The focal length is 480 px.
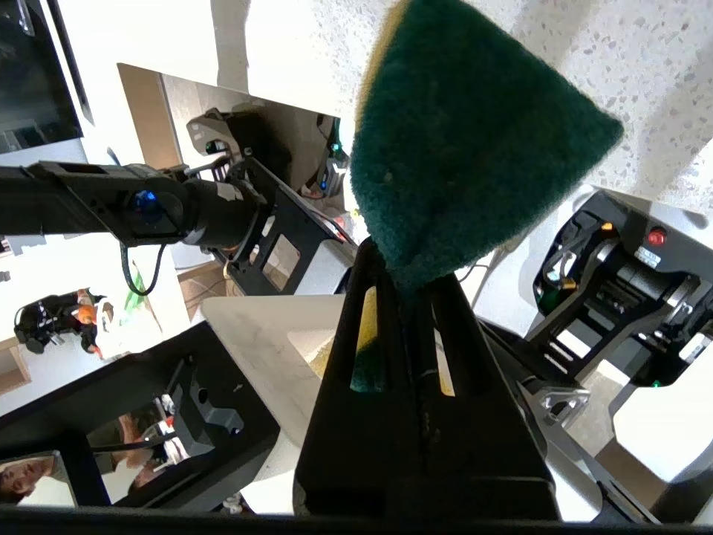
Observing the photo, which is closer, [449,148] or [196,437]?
[449,148]

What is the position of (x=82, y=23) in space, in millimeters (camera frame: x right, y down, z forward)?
(-586, -521, 1005)

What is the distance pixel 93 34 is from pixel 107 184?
0.741 meters

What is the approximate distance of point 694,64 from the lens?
0.206 m

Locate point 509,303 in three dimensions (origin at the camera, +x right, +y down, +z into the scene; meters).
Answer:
(0.365, 0.087, 1.152)

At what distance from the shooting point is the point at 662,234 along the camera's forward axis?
826mm

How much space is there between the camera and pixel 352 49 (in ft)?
1.177

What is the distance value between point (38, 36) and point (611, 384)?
1.563 m

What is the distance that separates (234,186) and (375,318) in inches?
21.94

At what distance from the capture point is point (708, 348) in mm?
828

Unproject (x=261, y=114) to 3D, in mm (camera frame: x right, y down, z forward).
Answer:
(-444, -708, 2201)

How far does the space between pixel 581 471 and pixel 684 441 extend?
727mm

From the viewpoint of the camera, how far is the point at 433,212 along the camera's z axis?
4.15 inches

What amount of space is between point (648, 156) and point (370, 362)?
20.7 cm

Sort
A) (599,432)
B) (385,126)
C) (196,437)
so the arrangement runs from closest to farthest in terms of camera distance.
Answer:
(385,126)
(196,437)
(599,432)

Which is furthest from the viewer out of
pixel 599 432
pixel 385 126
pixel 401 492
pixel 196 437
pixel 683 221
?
pixel 599 432

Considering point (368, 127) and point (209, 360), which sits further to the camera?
point (209, 360)

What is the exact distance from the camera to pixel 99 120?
1255 millimetres

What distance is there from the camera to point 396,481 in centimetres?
7.1

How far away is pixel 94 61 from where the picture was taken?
111.8 centimetres

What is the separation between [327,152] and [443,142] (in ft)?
6.173

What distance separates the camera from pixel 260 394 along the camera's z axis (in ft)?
0.869

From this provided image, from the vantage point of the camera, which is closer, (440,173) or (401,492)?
(401,492)
